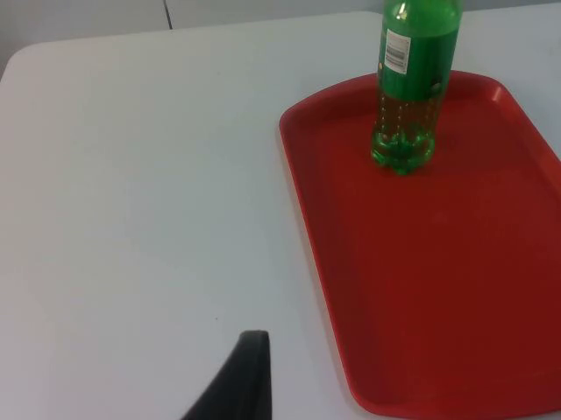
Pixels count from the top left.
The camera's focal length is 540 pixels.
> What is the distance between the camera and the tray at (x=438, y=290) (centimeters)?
45.1 centimeters
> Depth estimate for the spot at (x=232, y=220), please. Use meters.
0.510 meters
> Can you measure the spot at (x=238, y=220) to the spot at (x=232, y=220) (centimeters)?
0.6 centimeters
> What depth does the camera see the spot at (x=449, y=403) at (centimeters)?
38.1 centimeters
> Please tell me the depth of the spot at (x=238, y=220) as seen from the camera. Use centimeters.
50.9 centimeters
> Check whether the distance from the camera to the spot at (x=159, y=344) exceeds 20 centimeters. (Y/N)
Y
